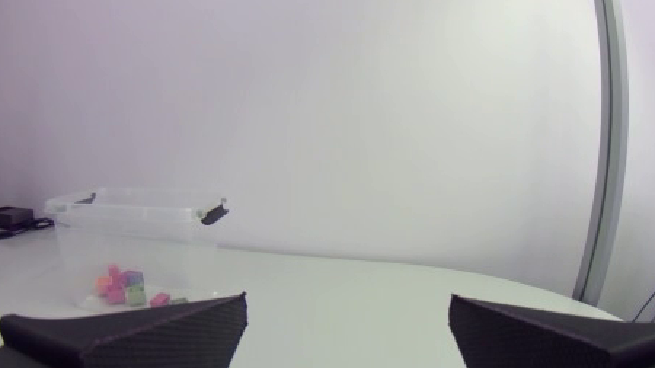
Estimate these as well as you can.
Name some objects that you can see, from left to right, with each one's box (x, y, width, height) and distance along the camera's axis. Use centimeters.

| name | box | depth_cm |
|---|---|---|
| clear plastic storage box | [45, 188, 182, 123] | 37.4 |
| pink block | [106, 285, 19, 19] | 39.7 |
| green block | [125, 285, 22, 22] | 39.6 |

